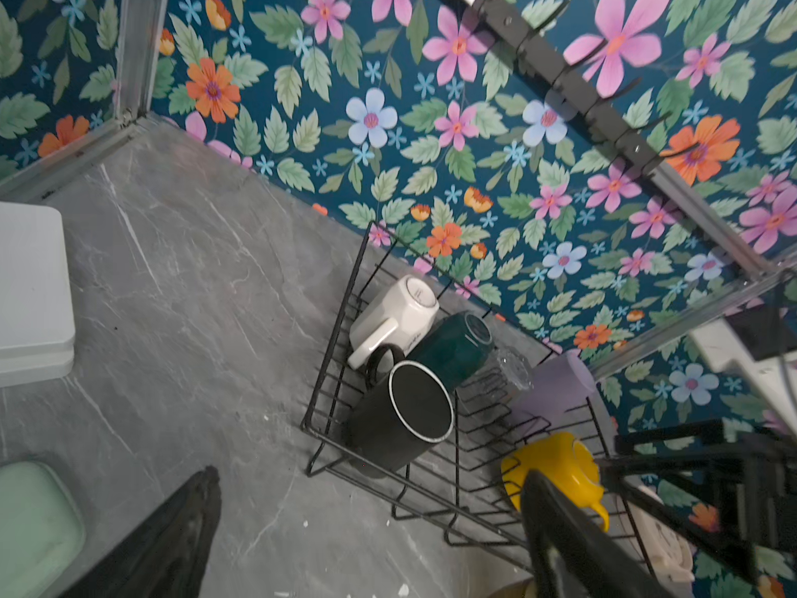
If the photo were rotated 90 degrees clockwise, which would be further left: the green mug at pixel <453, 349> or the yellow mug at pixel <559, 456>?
the yellow mug

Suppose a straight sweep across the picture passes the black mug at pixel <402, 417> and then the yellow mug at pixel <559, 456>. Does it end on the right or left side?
right

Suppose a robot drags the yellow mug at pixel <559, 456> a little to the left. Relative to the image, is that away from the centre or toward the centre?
toward the centre

